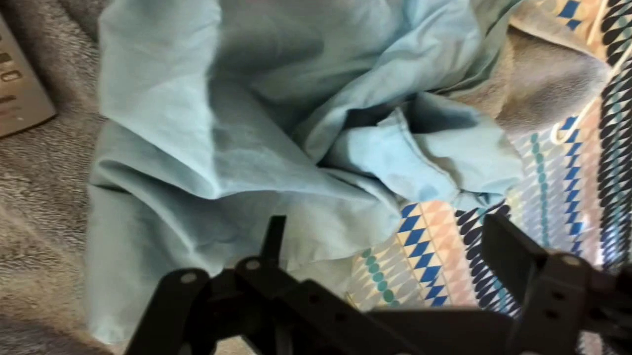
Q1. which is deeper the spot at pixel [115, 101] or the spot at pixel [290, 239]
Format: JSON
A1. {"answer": "spot at pixel [290, 239]"}

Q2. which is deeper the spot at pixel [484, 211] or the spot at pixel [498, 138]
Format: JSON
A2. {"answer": "spot at pixel [484, 211]"}

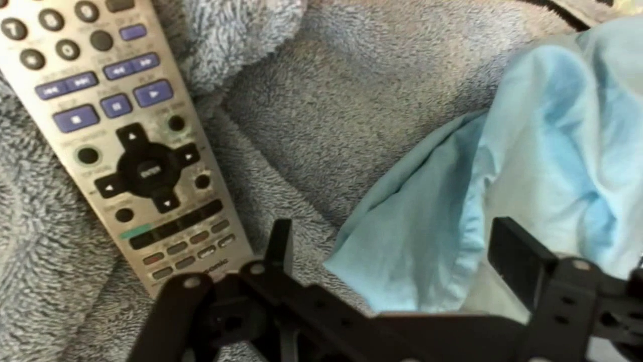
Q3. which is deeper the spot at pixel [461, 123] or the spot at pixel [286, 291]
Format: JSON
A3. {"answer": "spot at pixel [461, 123]"}

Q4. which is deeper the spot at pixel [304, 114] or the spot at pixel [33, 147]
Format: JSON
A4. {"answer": "spot at pixel [304, 114]"}

